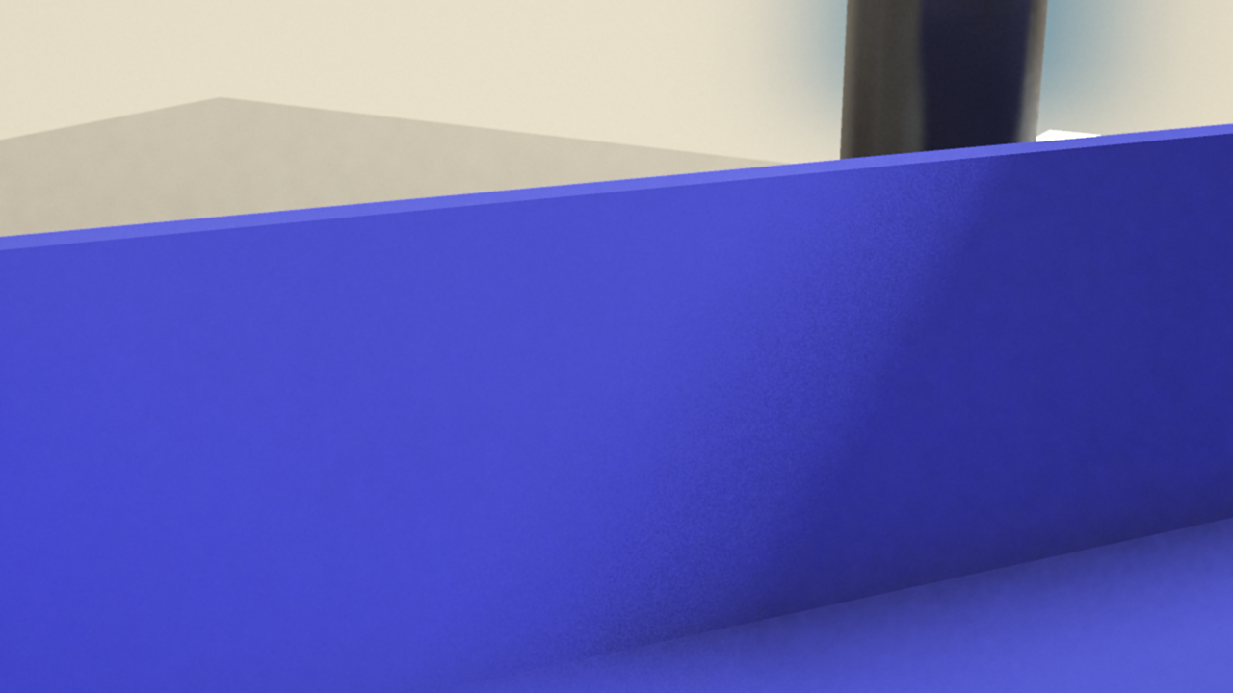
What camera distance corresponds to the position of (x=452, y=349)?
0.236 metres

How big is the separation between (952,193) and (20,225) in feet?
14.476

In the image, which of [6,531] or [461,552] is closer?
[6,531]

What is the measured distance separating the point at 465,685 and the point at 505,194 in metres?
0.073

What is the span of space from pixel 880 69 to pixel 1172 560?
148mm

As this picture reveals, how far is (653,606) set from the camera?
26.3cm

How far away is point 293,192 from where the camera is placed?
4.781 meters

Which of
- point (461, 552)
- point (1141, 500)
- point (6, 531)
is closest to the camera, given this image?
point (6, 531)

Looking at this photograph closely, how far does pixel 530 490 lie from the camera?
248 mm

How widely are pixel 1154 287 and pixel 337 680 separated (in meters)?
0.150

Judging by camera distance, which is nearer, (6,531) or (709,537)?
(6,531)

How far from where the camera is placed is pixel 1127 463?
29.8 cm

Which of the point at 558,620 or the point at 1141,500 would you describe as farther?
the point at 1141,500

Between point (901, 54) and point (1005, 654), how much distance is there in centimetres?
17.4

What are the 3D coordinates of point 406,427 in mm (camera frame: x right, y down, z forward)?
(-29, 11, 237)

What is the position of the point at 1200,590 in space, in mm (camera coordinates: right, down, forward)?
(97, 41, 284)

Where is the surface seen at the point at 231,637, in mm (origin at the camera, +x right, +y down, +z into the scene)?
(-53, 40, 234)

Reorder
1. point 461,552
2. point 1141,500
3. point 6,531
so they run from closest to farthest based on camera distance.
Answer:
point 6,531 < point 461,552 < point 1141,500

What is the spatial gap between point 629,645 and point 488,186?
15.259 ft

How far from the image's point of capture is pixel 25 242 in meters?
0.210

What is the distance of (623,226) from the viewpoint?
0.243 m

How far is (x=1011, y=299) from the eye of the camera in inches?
10.90

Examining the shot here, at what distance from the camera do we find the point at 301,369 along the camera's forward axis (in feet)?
0.746
